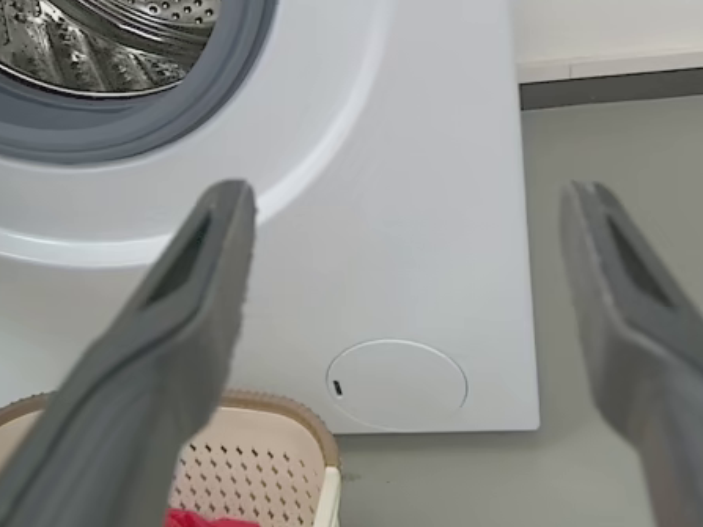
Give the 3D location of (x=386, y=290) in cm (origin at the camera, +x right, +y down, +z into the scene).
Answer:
(2.4, 1.9, 57.9)

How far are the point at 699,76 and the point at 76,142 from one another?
85.8 cm

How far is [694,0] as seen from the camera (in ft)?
3.21

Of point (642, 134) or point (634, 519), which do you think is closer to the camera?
point (634, 519)

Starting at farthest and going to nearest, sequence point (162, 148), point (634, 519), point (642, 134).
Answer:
point (642, 134), point (634, 519), point (162, 148)

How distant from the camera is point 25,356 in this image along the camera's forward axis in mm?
681

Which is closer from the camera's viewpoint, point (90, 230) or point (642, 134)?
point (90, 230)

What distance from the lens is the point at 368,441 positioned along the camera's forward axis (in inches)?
28.62

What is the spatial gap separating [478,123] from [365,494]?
359 mm

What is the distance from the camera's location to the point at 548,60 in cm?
106.1

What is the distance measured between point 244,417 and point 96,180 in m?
0.20

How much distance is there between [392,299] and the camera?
0.58 meters

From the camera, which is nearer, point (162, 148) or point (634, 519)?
point (162, 148)

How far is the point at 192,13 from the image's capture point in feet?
2.85

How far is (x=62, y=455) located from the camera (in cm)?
7.7

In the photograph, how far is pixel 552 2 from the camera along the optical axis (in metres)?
1.01

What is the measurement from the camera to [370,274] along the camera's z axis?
0.57 metres

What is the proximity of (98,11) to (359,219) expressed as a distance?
0.50 metres

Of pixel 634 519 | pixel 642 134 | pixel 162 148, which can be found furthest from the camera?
pixel 642 134

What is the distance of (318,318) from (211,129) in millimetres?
169

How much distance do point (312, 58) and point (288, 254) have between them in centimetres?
14.9

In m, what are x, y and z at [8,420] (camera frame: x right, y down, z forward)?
(-0.260, 0.117, 0.620)

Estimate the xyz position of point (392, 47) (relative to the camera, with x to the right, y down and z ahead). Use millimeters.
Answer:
(23, -127, 449)
